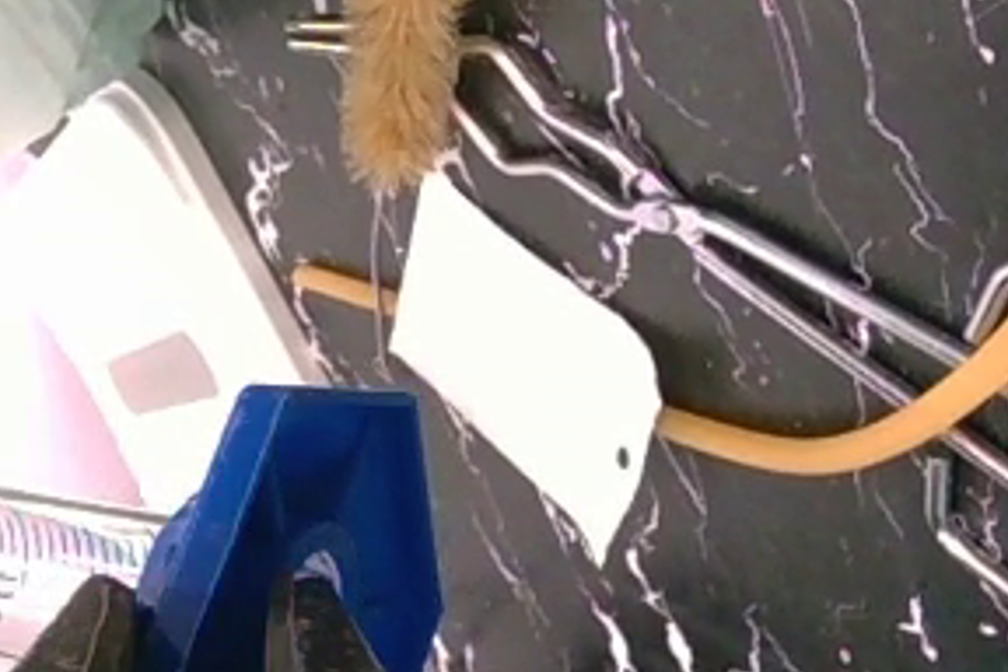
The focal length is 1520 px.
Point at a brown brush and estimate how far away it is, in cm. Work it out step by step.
Location: (418, 22)
Edge pixels: (344, 11), (461, 32)
Span in the image = √((461 − 344)² + (32 − 11)²) = 119 px
Actual span ≈ 2.6 cm
Distance from the camera = focal length × actual span ÷ span in the image = 1520 × 2.6 ÷ 119 = 33.2 cm
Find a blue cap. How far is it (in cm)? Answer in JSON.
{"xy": [365, 491], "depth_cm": 15.8}
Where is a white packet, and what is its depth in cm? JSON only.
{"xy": [523, 362], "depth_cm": 38.6}
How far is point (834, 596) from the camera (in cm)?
33.8
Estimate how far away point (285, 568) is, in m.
0.14
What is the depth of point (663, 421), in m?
0.35
